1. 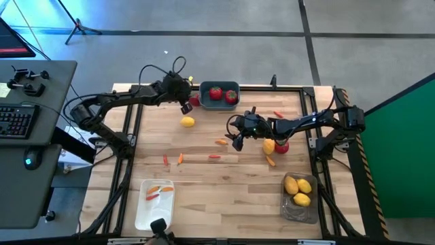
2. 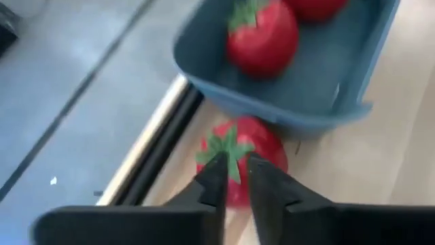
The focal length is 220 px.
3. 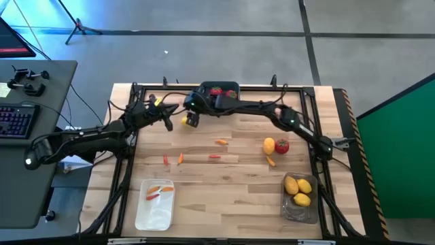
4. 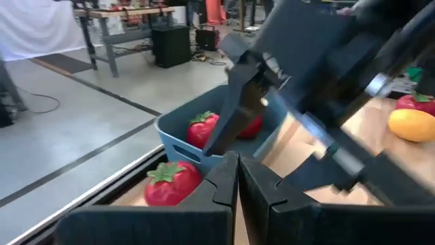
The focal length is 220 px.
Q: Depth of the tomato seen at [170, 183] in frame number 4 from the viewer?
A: About 242 millimeters.
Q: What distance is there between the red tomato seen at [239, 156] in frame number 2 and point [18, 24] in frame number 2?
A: About 2959 millimeters.
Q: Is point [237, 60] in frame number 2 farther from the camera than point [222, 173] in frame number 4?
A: Yes.
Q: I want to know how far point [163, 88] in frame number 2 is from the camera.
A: About 1402 millimeters.
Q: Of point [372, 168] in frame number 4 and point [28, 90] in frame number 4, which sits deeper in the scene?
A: Point [28, 90] in frame number 4.
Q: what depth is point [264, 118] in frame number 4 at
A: About 414 millimeters.
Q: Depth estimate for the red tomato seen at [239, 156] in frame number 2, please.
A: About 141 millimeters.
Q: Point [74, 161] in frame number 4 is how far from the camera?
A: About 1710 millimeters.
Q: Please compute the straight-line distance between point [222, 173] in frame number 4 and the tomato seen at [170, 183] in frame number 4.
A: About 180 millimeters.
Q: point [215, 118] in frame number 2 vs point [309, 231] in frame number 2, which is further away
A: Point [215, 118] in frame number 2.
